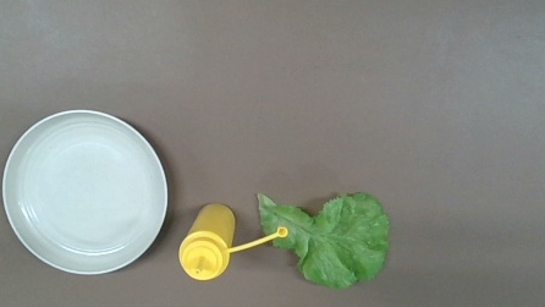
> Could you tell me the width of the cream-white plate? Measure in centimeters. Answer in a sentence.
From the image, the width of the cream-white plate is estimated at 19.7 centimeters.
